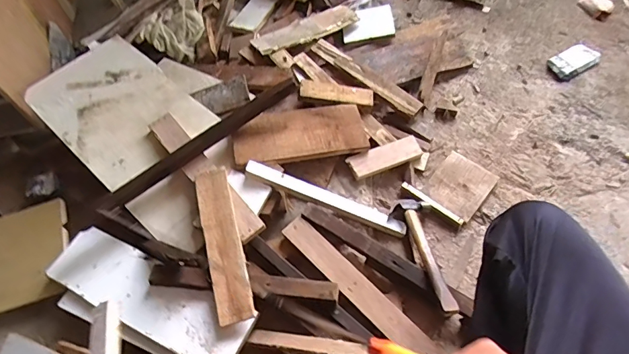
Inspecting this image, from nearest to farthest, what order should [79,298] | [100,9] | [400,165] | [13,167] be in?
[79,298] < [400,165] < [13,167] < [100,9]

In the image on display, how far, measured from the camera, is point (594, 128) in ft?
3.169

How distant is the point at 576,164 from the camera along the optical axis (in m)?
0.937

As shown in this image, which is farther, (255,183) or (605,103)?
(605,103)

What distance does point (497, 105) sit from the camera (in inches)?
40.84

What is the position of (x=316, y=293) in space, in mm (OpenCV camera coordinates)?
(4, 198, 737)

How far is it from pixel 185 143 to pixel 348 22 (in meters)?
0.539

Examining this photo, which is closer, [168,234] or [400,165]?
[168,234]

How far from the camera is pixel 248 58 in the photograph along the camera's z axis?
3.570 ft

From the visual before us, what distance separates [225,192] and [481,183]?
534 mm

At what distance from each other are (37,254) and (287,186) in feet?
1.729

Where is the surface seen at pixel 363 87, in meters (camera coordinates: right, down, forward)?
(0.117, -0.212, 1.017)

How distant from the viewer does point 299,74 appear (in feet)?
3.389

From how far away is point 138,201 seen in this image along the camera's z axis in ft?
2.786

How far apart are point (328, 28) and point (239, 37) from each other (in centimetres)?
23.8

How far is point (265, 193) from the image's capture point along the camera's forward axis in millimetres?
844

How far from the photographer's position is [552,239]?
548 millimetres

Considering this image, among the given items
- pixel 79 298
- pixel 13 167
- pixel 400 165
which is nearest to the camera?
pixel 79 298

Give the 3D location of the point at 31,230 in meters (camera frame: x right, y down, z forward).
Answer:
(-0.583, 0.110, 0.886)

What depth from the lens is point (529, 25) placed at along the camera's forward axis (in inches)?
45.37

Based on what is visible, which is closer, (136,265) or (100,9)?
(136,265)

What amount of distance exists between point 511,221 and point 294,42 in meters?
0.679

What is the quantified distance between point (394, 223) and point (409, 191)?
90mm
